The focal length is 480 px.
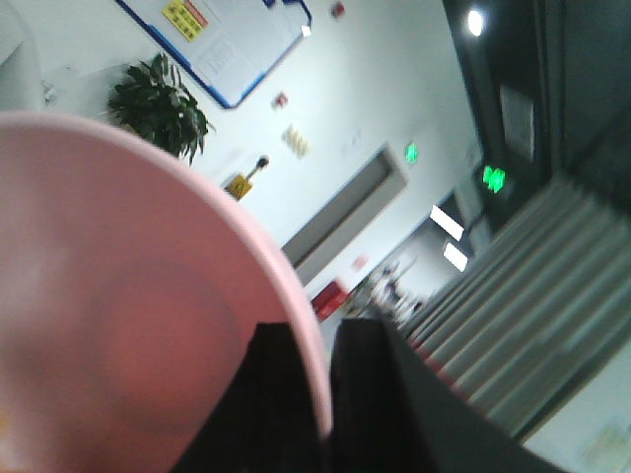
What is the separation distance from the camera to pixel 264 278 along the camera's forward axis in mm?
129

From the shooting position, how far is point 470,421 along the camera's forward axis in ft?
0.258

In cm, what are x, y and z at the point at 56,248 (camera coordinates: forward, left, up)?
(14.4, 7.5, -0.7)

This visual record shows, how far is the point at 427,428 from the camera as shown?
0.075m

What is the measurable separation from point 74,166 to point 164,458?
0.095m

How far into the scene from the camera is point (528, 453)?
7.2cm

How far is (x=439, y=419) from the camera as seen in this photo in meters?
0.078

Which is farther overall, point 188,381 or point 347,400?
point 188,381

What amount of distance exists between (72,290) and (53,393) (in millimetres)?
34

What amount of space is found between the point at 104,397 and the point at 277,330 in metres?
0.084

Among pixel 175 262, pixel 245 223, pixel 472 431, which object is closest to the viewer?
pixel 472 431

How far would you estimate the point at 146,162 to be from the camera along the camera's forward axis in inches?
4.59

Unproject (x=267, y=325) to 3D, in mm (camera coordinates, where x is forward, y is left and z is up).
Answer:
(110, 10, -23)

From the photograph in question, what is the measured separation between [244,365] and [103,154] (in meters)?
0.061

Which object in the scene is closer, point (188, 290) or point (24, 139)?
point (24, 139)

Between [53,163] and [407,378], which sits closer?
[407,378]

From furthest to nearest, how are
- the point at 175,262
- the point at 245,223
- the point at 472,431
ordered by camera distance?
the point at 175,262 > the point at 245,223 > the point at 472,431

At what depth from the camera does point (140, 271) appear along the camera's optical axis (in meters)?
0.152

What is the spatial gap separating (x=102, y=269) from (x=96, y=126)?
60 millimetres

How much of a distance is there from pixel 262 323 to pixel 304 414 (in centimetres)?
3.0

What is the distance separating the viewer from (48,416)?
6.02 inches

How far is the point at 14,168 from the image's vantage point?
0.392 ft

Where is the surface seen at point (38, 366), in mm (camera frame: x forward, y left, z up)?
(153, 85, -44)
